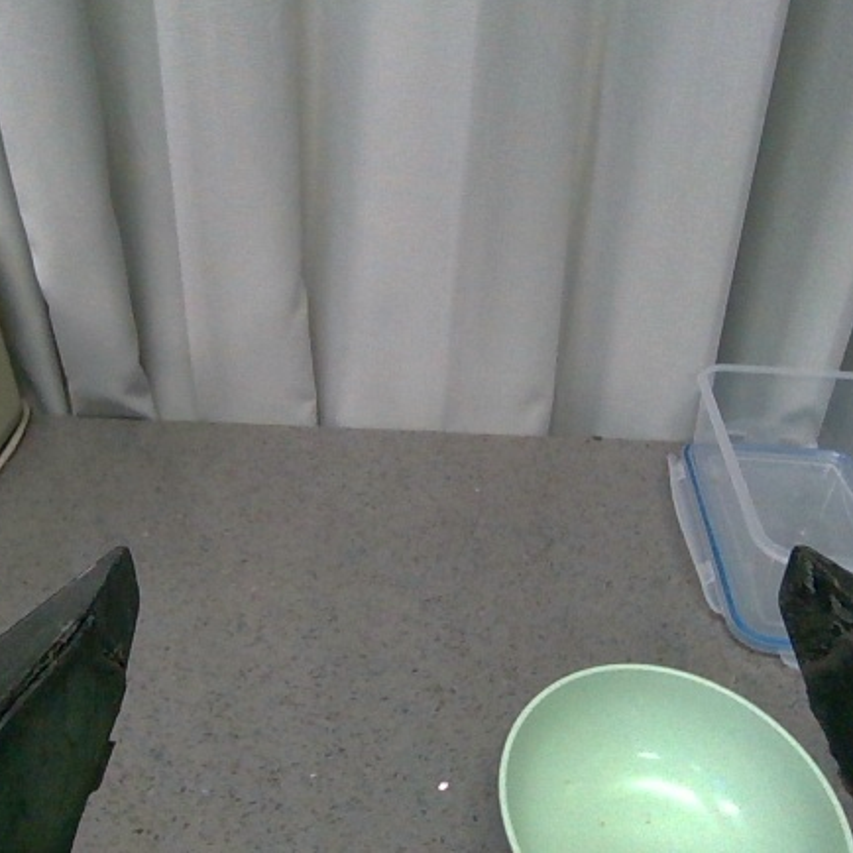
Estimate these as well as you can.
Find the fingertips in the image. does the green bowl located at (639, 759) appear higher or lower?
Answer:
Lower.
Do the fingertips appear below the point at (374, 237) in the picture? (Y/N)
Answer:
Y.
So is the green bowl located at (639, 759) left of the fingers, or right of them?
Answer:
Right.
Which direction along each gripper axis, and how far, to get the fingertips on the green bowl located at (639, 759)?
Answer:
Right: 11.5 cm, down: 26.6 cm, forward: 15.7 cm.
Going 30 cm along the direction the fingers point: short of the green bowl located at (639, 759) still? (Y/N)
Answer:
N.
